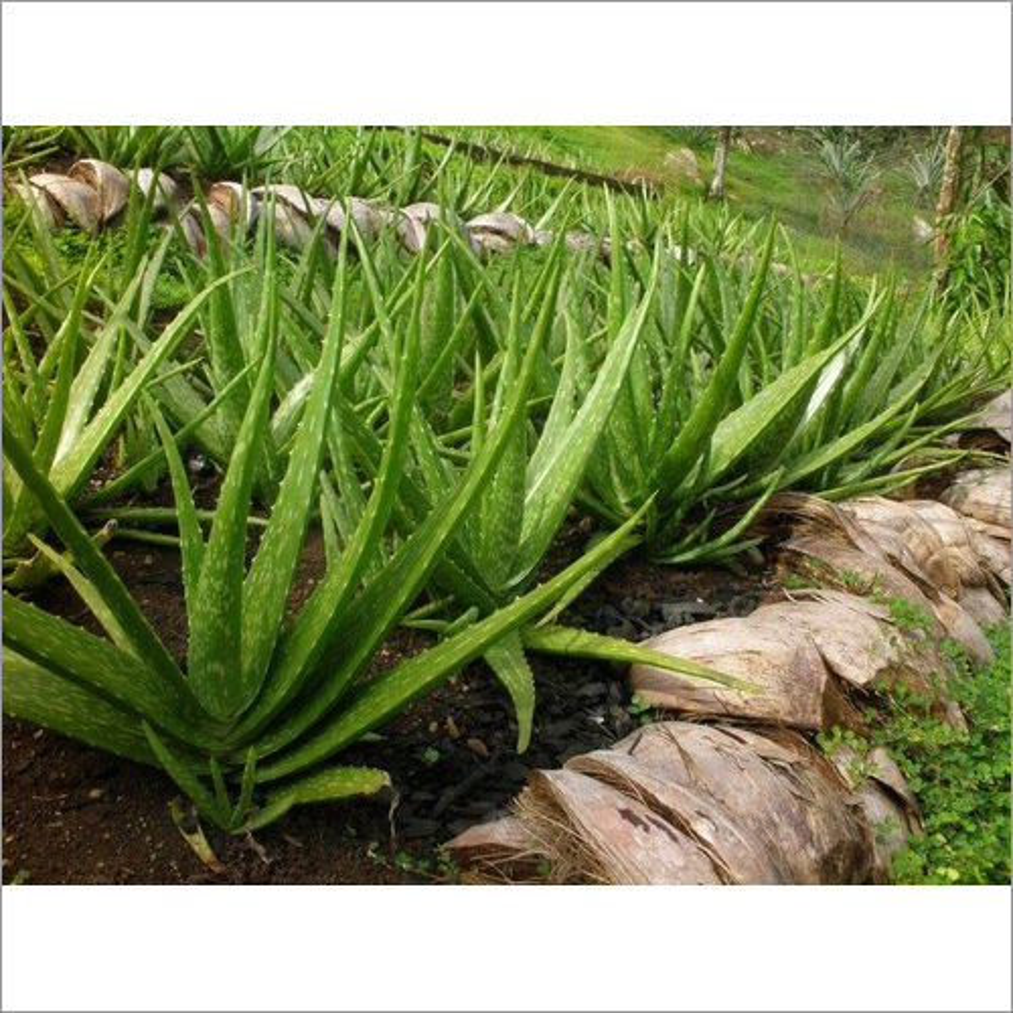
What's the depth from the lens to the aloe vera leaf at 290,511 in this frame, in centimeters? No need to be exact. It's about 142 cm away.
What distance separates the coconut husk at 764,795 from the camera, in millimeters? Close to 1561 mm.
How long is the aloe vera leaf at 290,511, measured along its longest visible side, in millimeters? Looks like 402 mm.
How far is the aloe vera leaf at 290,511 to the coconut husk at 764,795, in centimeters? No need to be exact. It comes to 53 cm.
